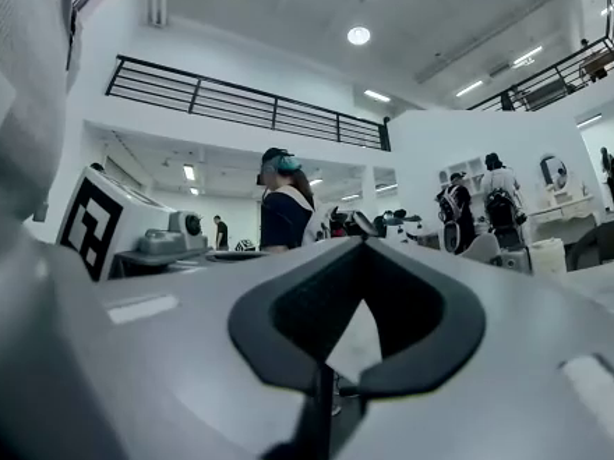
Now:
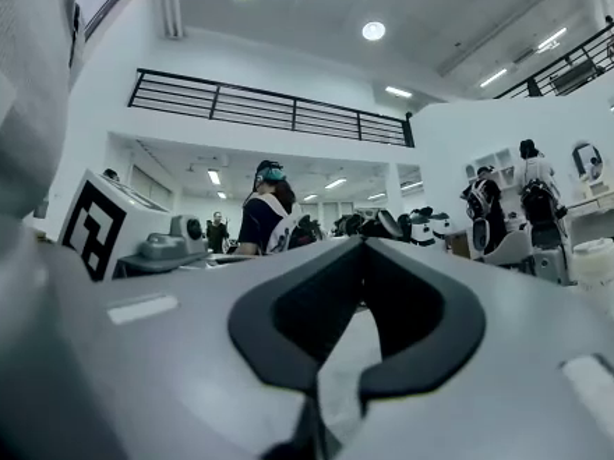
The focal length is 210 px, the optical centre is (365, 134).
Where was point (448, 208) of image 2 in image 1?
[421, 211]
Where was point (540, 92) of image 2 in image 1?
[513, 106]
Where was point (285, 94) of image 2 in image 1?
[266, 91]
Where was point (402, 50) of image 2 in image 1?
[384, 56]
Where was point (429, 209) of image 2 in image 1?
[402, 212]
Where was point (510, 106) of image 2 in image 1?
[483, 117]
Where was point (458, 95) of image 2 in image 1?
[434, 103]
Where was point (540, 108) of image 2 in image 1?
[513, 120]
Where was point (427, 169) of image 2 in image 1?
[402, 173]
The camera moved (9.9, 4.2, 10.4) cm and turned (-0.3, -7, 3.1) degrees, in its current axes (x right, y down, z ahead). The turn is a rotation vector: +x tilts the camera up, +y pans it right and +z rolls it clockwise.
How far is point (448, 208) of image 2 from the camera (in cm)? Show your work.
Match in image 1: (421, 211)
Lens distortion: small
Corrected for the turn = (421, 211) rotated by (0.3, 7, -3.1) degrees = (454, 209)
Parallax in x = 454 − 448 = 6 px, too small to triangulate
Depth by eye ≈ 393.3 cm
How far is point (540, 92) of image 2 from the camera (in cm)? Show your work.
Match in image 1: (513, 106)
Lens distortion: too large to triangulate
Depth by eye ≈ 408.8 cm
